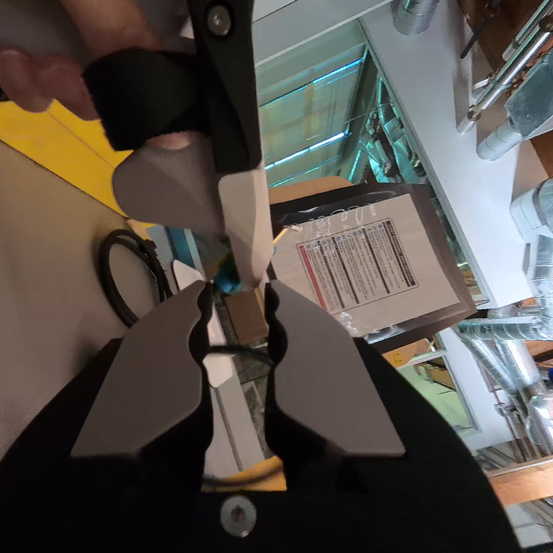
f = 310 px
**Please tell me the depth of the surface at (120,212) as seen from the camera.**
0.37 m

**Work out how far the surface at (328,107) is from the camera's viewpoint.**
4.97 m

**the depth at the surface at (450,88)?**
3.03 m

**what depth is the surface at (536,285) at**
2.56 m

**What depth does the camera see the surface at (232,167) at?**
0.10 m

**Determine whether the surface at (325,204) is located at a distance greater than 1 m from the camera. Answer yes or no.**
no

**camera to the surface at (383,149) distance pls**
4.40 m

